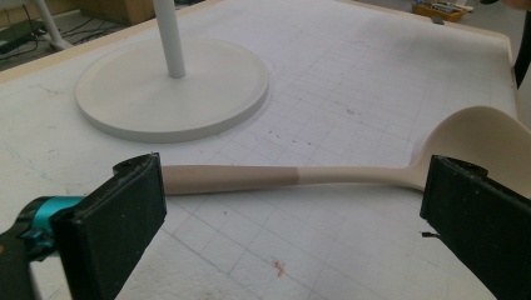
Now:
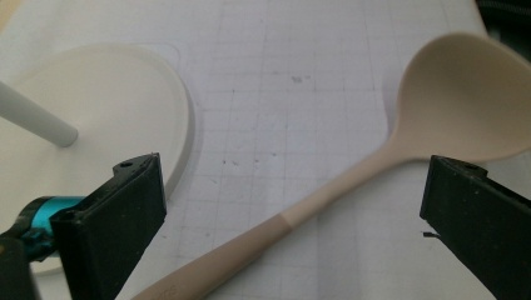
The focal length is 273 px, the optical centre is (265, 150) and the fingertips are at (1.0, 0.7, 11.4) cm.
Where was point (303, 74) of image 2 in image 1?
[357, 111]
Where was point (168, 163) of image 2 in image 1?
[230, 112]
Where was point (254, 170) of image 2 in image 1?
[289, 145]
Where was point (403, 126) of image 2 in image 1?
[421, 164]
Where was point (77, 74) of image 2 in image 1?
[205, 49]
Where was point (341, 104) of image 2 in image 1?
[377, 138]
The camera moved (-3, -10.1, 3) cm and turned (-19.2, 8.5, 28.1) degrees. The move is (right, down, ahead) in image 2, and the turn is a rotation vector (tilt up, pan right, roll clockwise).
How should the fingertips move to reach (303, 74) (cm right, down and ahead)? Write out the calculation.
Same point in image 1: (357, 111)
Lens distortion: small
Without the rotation = (357, 111) rotated by (19.2, -8.5, -28.1) degrees = (269, -19)
Disparity in y = -19 − 74 = -93 px
Pixels from centre = -19 − 150 = -169 px
Depth = (focal length × move down − pixels from centre × move ahead) / disparity = (273 × (-10.1) − (-169) × 3) / (-93) = (-2757.3 − (-507)) / (-93) = -2250.3 / (-93) = 24.2 cm
Right of the camera = (x − centre x) × depth / focal length = (303 − 265) × 24.2 / 273 = 3.4 cm
Down from the camera = (y − centre y) × depth / focal length = (74 − 150) × 24.2 / 273 = -6.7 cm
Offset = (right, down, depth) − fingertips = (3.4, -6.7, 24.2) − (1.0, 0.7, 11.4) = (2.4, -7.4, 12.8) cm
Would closing now pinch that exact spot? no
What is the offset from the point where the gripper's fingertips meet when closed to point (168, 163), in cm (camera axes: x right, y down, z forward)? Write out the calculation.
Same point in image 1: (230, 112)
Lens distortion: small
Without the rotation = (230, 112) rotated by (19.2, -8.5, -28.1) degrees = (143, 47)
Disparity in y = 47 − 163 = -116 px
Pixels from centre = 47 − 150 = -103 px
Depth = (focal length × move down − pixels from centre × move ahead) / disparity = (273 × (-10.1) − (-103) × 3) / (-116) = (-2757.3 − (-309)) / (-116) = -2448.3 / (-116) = 21.1 cm
Right of the camera = (x − centre x) × depth / focal length = (168 − 265) × 21.1 / 273 = -7.5 cm
Down from the camera = (y − centre y) × depth / focal length = (163 − 150) × 21.1 / 273 = 1.0 cm
Offset = (right, down, depth) − fingertips = (-7.5, 1.0, 21.1) − (1.0, 0.7, 11.4) = (-8.5, 0.3, 9.7) cm
Would closing now pinch that exact spot? no
